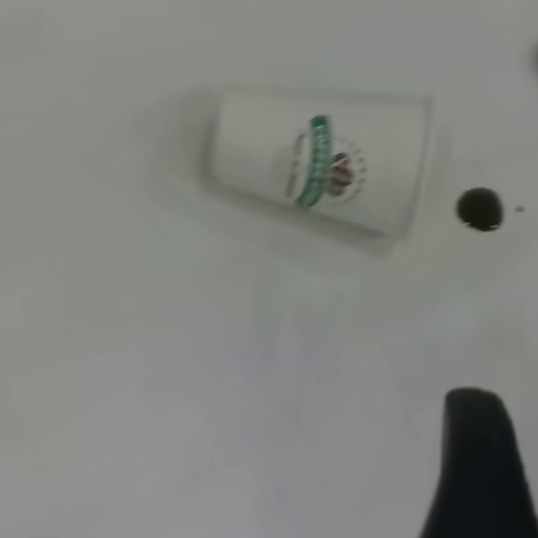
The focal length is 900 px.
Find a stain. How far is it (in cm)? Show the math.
Pixel: (481, 212)
Opposite edges: (457, 209), (503, 209)
Size in the image = 503 - 457 = 46 px
Real size: about 3.1 cm
Distance = focal length * real size / size in the image = 900 * 3.1 / 46 = 60.7 cm
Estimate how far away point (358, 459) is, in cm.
50.9
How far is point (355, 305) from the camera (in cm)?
54.3
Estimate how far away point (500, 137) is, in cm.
61.3
